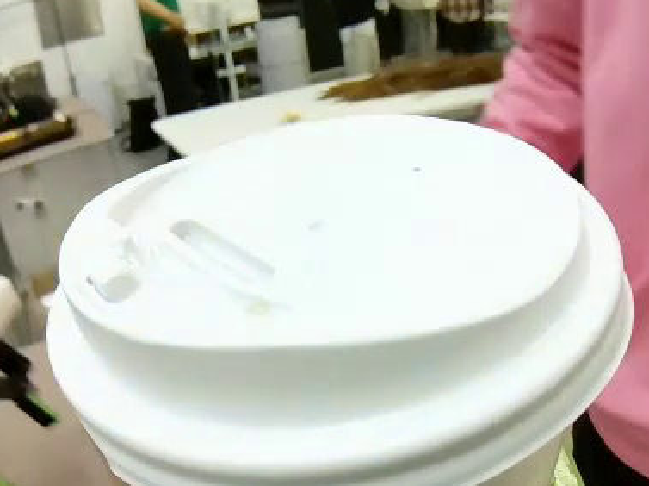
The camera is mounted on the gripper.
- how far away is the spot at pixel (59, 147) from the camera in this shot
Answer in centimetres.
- 185.2 centimetres
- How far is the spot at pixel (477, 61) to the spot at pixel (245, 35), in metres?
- 3.632 metres
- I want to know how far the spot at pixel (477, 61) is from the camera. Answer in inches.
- 79.0 inches
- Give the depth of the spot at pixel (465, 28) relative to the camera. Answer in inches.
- 183.8 inches
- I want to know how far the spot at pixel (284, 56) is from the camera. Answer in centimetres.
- 465.2 centimetres
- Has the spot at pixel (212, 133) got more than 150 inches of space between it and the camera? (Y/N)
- N
